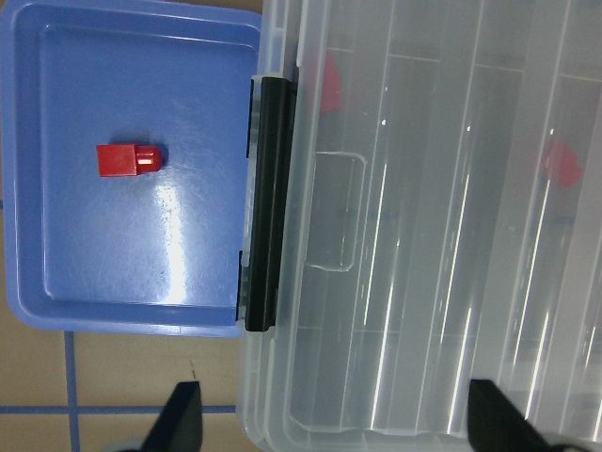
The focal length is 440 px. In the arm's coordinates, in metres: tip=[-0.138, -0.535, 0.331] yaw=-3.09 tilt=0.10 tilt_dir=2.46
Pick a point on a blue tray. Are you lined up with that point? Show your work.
Blue tray: at (124, 254)
Where the gripper would land: (303, 268)
Error right in the picture ≈ -0.182 m
Error up in the picture ≈ -0.024 m, after correcting for the viewing angle (in raw pixels, the point is above the landing spot)
Picture right, in the arm's axes = (cos(yaw), sin(yaw)) = (cos(-3.09), sin(-3.09)) = (-0.999, -0.052)
Picture up, in the arm's axes = (-sin(yaw), cos(yaw)) = (0.052, -0.999)
Move = error right × picture right + error up × picture up = -0.182 × (-0.999, -0.052) + (-0.024) × (0.052, -0.999) = (0.181, 0.033) m
Target = tip + move = (-0.138, -0.535) + (0.181, 0.033) = (0.043, -0.502) m
Distance to move = √(0.181² + 0.033²) = 0.184 m
Lined up (within 0.02 m)? 0.184 ≥ 0.02, so no
